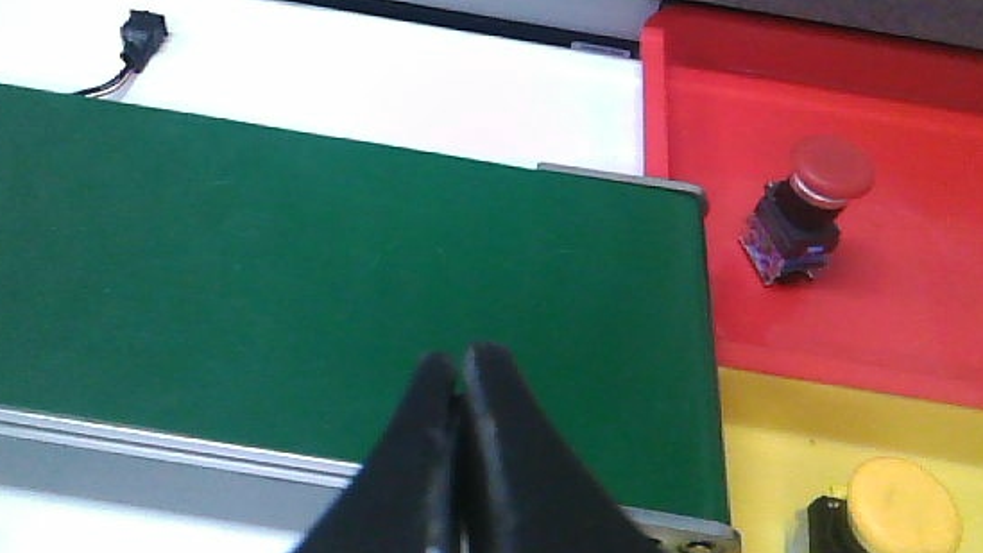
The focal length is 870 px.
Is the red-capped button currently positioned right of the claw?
Yes
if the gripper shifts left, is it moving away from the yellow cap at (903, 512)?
Yes
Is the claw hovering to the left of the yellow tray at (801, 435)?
Yes
